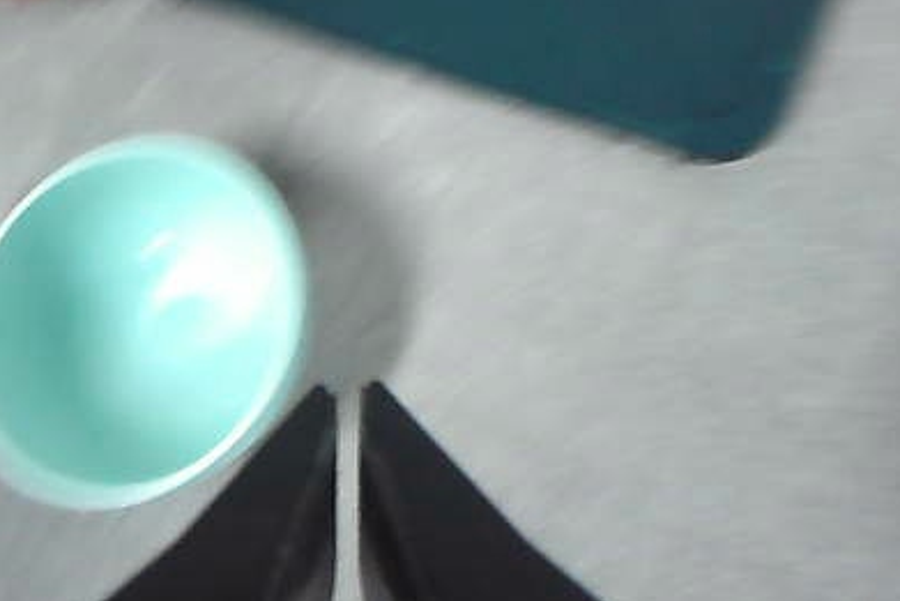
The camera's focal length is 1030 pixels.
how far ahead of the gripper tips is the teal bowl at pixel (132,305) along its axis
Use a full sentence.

The along-axis distance from the fingertips to the teal bowl at pixel (132,305) works out to 24.2 centimeters.

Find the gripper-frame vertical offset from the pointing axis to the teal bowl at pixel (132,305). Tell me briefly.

Move 11.7 centimeters down.

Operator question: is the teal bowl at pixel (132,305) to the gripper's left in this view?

Yes

